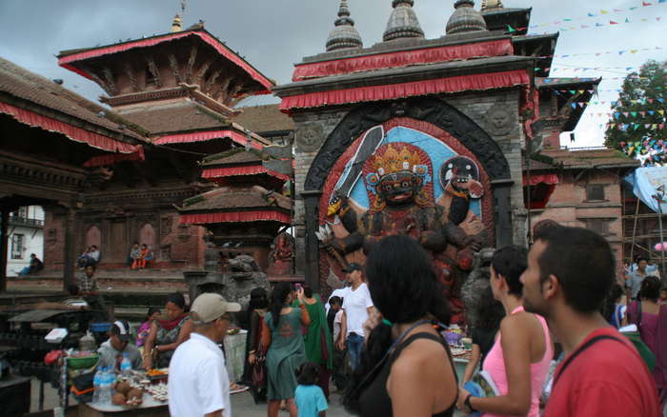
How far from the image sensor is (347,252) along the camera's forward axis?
12.4m

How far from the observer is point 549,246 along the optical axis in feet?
6.10

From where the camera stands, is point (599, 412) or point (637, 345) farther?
point (637, 345)

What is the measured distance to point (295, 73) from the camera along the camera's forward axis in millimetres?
13938

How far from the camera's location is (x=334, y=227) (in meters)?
12.9

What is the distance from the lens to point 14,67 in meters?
14.2

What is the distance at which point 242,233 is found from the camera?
1594cm

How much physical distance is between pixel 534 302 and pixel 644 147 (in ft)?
103

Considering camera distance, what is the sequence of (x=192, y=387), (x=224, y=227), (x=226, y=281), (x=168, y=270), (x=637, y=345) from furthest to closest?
1. (x=168, y=270)
2. (x=224, y=227)
3. (x=226, y=281)
4. (x=637, y=345)
5. (x=192, y=387)

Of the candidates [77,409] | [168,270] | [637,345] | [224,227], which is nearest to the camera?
[637,345]

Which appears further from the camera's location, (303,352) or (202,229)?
(202,229)

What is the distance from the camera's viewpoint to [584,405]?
4.97 feet

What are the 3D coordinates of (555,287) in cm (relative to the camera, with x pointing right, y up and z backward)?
(83, -29, -181)

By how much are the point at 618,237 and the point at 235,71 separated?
2094 cm

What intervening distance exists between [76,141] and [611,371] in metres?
12.6

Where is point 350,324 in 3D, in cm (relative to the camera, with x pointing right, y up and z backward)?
(25, -173, -724)

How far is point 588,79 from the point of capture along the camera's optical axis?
2542 centimetres

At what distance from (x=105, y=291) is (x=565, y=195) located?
875 inches

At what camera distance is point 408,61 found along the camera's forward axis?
1288cm

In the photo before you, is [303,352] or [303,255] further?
[303,255]

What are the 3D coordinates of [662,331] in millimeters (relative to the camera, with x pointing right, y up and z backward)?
(4022, -1508, -5930)

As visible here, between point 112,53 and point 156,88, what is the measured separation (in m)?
2.35

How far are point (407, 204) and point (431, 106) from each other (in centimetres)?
263
